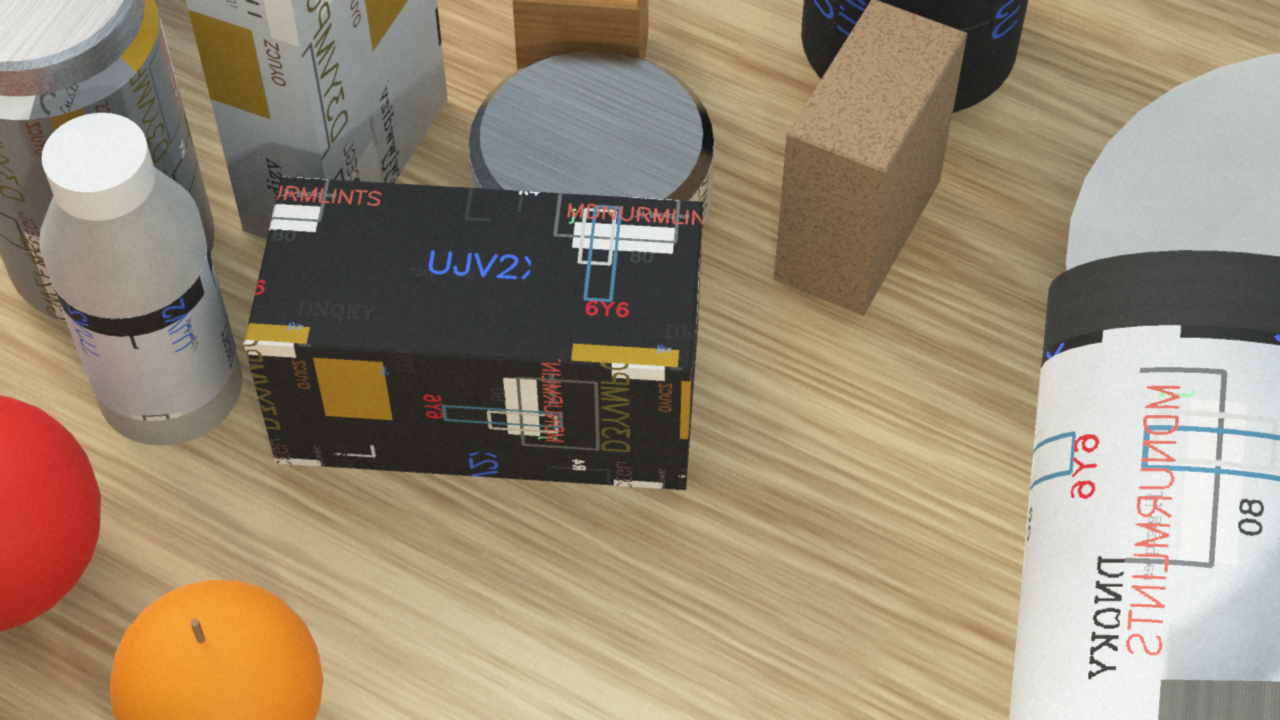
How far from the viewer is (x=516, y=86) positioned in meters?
0.733

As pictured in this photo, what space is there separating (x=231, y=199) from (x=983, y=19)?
274 mm

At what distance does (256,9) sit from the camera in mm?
635

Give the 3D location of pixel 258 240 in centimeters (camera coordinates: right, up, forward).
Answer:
(-13.5, 4.2, 73.8)

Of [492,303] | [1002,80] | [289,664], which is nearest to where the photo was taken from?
[289,664]

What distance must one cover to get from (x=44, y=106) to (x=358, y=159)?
122mm

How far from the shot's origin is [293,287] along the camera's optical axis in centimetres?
64.0

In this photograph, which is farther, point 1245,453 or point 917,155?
point 917,155

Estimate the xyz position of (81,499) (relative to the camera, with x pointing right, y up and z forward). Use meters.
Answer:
(-0.167, -0.042, 0.624)

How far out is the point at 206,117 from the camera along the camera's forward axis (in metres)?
0.771

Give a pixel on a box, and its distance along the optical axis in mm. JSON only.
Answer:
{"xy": [866, 155], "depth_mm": 659}

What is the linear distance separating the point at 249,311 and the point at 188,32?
13.7 cm

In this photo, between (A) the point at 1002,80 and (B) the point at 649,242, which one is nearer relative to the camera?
(B) the point at 649,242

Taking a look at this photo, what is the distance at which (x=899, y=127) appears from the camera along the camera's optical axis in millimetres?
666

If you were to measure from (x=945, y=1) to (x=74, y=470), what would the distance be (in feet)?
1.074

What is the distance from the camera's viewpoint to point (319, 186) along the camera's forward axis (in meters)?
0.663

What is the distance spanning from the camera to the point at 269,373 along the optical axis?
2.102 ft

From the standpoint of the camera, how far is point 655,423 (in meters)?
0.647
